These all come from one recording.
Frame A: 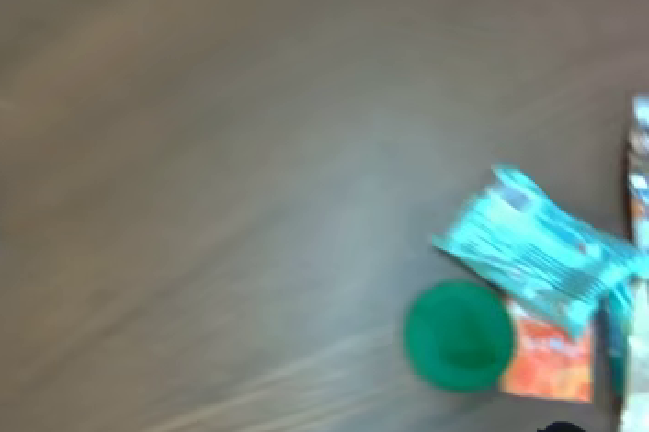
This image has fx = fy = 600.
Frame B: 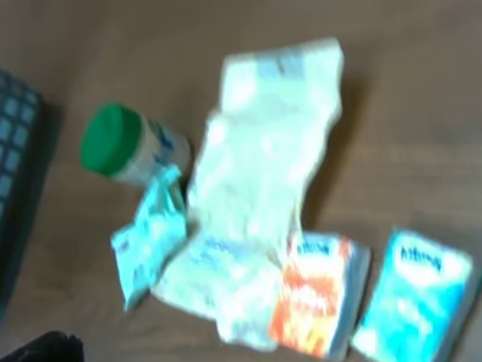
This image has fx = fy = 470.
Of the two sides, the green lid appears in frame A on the right.
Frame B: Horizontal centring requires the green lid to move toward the right.
